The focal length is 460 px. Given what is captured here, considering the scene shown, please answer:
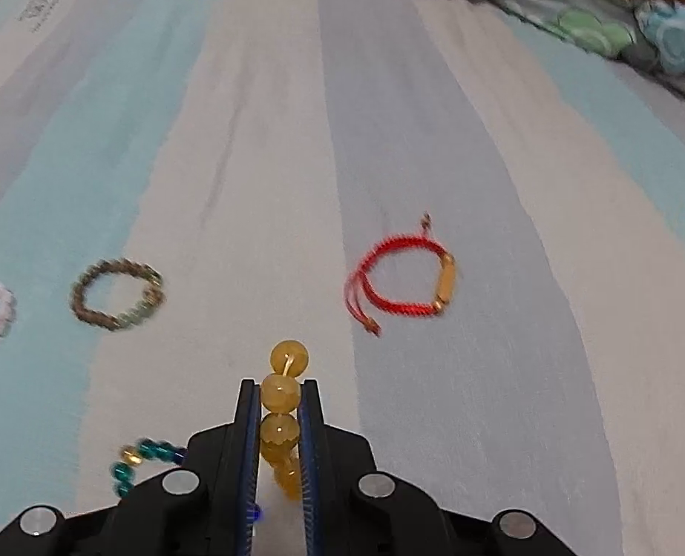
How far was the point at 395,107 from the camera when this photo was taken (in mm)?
412

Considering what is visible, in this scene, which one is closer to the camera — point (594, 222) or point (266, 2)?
point (594, 222)

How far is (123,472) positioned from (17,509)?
0.236 ft

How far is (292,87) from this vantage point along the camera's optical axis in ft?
1.414

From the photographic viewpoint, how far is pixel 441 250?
293 mm

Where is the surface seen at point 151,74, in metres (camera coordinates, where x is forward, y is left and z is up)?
(0.448, 0.210, 0.233)

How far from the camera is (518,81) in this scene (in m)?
0.477

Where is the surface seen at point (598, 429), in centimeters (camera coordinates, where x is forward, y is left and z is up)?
(22.9, -15.3, -8.7)

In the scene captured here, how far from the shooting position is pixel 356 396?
0.771 feet

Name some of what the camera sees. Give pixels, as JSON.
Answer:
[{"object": "yellow bead bracelet", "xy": [281, 394]}]

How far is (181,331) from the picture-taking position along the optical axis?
0.251 metres

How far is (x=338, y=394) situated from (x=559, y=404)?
12.9cm

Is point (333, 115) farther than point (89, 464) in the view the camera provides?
Yes

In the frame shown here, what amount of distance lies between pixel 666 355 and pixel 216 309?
30.5cm

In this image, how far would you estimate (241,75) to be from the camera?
0.443 meters

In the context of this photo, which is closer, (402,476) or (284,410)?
(284,410)

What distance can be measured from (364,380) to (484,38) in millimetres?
526

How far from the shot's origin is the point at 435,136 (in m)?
0.387
